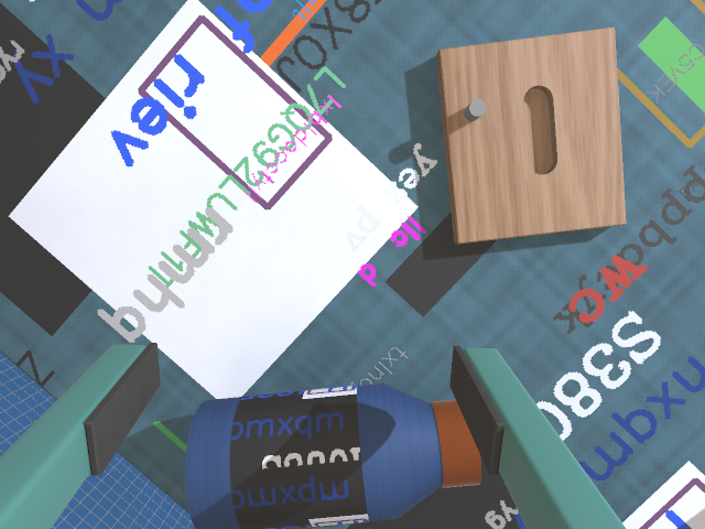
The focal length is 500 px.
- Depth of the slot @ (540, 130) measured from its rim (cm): 0.5
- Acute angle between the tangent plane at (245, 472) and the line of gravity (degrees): 72
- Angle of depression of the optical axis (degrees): 84
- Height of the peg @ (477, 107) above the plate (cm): 1.0
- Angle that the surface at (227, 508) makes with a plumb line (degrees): 80
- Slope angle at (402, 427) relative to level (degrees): 51
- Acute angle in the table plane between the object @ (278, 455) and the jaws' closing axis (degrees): 7
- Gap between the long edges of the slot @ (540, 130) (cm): 1.1
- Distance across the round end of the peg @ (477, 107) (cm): 0.6
